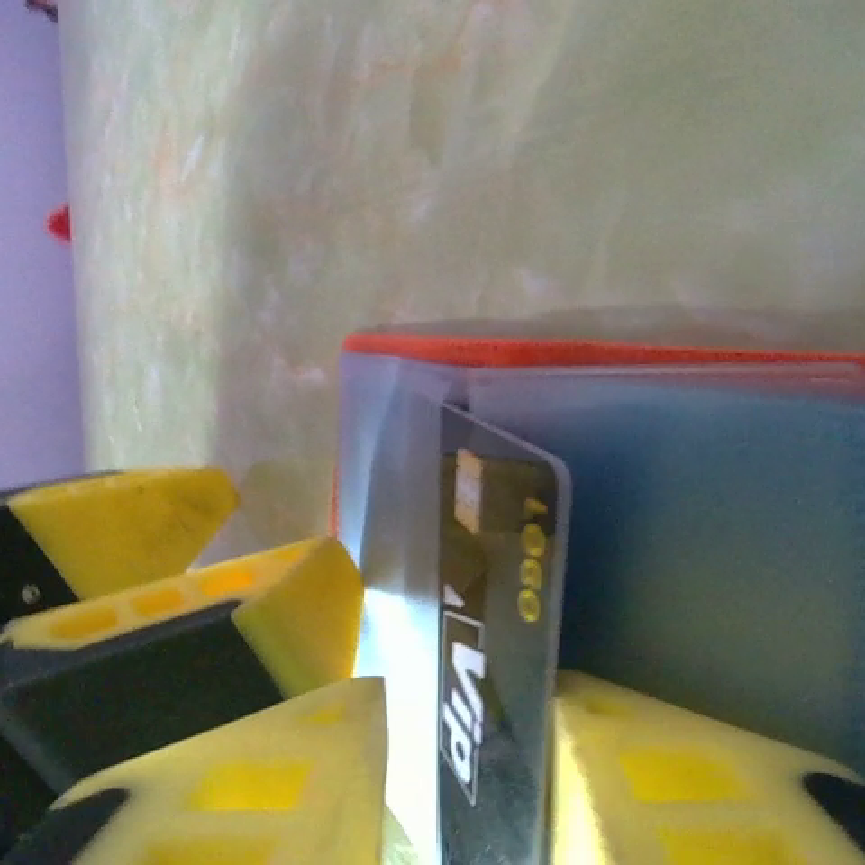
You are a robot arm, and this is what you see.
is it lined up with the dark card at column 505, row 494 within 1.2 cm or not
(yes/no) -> No.
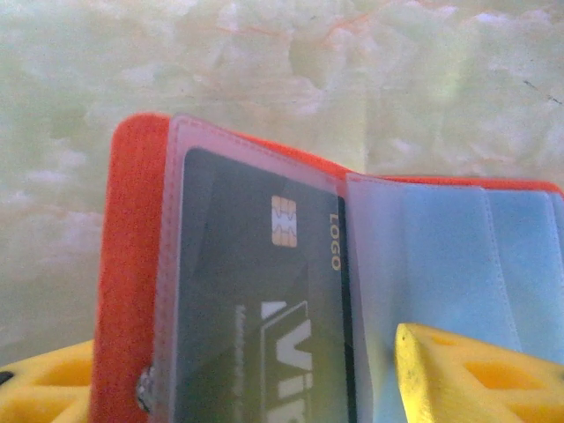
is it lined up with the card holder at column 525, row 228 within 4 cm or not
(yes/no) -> No.
